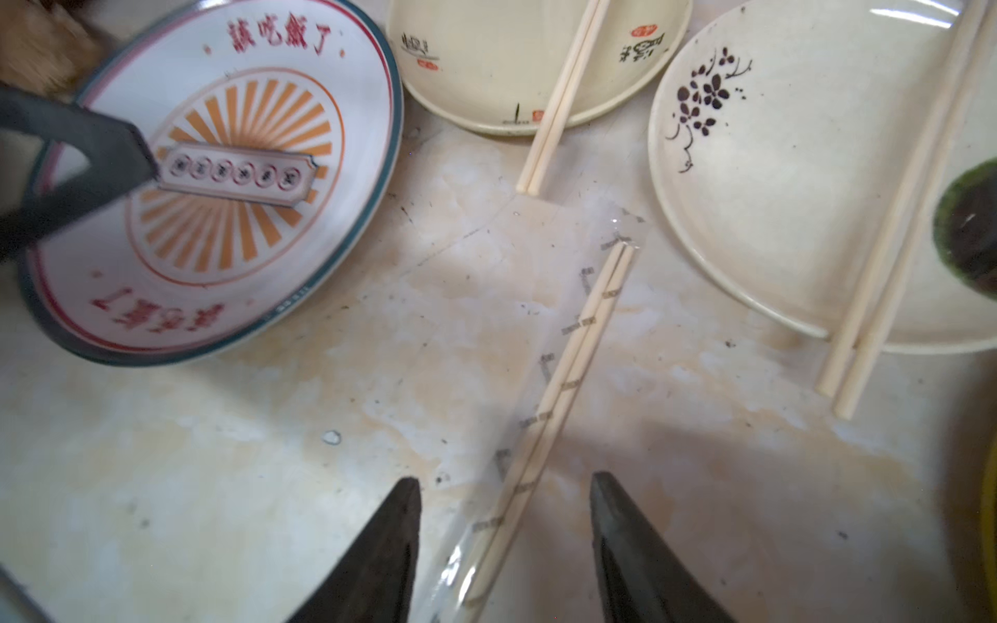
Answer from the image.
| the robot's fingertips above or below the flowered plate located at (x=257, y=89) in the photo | below |
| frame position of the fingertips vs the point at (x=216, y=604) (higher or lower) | higher |
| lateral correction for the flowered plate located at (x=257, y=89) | left |
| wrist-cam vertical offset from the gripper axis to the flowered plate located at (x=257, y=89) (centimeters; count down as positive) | -10 |
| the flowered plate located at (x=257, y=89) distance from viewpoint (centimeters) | 20 |
